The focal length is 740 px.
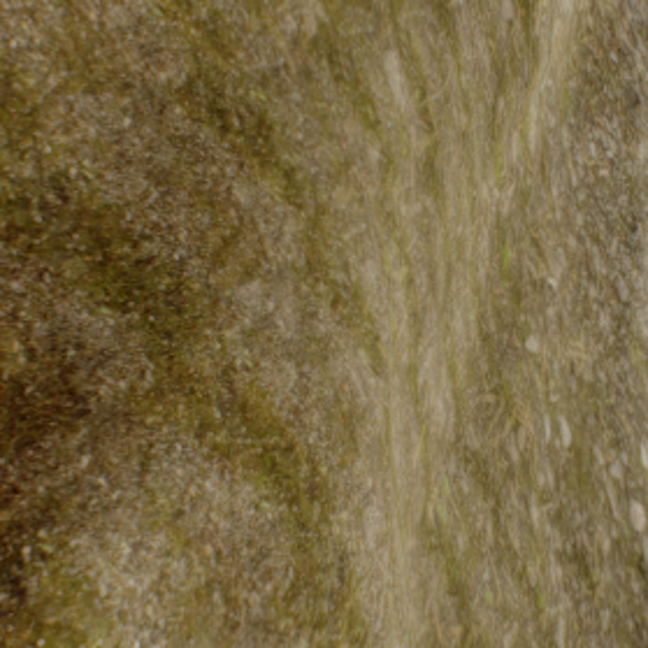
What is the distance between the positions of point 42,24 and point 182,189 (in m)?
2.46

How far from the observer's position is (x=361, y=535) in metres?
10.9

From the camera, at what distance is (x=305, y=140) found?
1258 cm

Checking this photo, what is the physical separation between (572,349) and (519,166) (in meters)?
7.46

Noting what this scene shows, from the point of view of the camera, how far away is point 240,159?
11.4 m

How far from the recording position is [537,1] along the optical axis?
25.0m

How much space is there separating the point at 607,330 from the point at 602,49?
1890 cm

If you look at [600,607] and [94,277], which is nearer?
[94,277]

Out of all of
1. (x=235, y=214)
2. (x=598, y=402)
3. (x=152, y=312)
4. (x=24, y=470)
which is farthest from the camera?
(x=598, y=402)

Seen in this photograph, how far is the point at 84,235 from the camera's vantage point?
31.2 ft

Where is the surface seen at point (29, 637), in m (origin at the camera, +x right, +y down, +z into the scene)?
(-2.50, 2.77, 7.29)

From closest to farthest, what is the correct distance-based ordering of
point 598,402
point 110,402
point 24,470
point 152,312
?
1. point 24,470
2. point 110,402
3. point 152,312
4. point 598,402

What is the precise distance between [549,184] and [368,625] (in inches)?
859

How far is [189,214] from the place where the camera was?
10.4m

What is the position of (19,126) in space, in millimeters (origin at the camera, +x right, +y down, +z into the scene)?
(-3356, -2278, 9465)

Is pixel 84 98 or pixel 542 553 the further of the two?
pixel 542 553

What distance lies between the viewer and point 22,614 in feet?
24.2

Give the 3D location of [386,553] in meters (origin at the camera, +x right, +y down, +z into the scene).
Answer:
(1.04, 3.56, 11.57)

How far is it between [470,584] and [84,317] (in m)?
12.2

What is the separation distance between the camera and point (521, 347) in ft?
77.1

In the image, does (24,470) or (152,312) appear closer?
(24,470)

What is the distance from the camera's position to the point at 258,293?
1072 cm

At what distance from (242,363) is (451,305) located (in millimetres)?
9379
